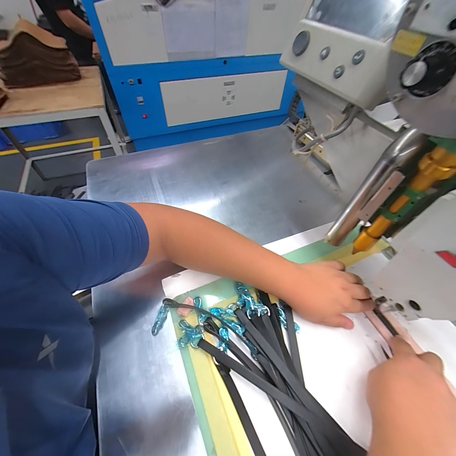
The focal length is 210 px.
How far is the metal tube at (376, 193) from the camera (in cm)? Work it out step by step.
Edges: (418, 131), (336, 246)
Physical span ≈ 21.3 cm
Span in the image = √((418 − 336)² + (246 − 131)²) = 141 px
Distance = focal length × physical span / span in the image = 210 × 21.3 / 141 = 31.7 cm
